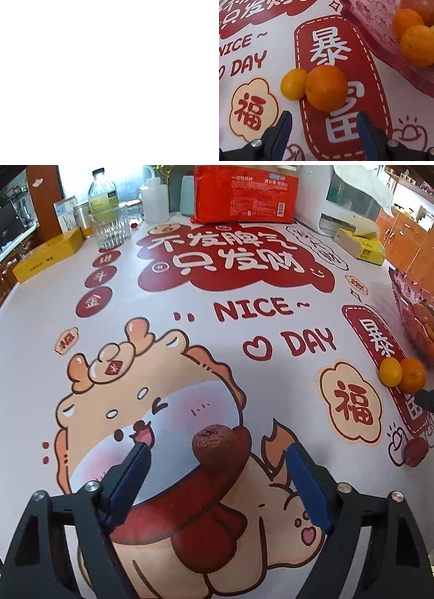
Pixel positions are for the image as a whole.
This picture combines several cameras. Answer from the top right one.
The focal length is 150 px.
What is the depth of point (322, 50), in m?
0.198
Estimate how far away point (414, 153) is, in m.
0.065
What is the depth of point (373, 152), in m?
0.074
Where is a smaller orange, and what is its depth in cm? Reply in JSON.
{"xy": [294, 84], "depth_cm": 15.0}
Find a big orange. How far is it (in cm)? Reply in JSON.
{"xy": [326, 88], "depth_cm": 12.8}
